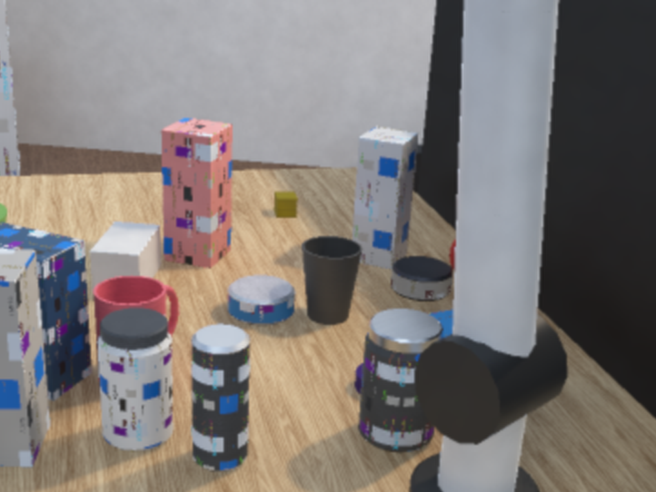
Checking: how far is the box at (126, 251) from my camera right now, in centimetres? Around 121.6 centimeters
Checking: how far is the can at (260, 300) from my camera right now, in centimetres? Around 116.3 centimeters
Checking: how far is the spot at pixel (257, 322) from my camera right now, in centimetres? Around 117.0 centimeters
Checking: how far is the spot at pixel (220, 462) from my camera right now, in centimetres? Around 87.8 centimeters
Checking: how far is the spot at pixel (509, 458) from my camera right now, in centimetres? Around 78.6 centimeters
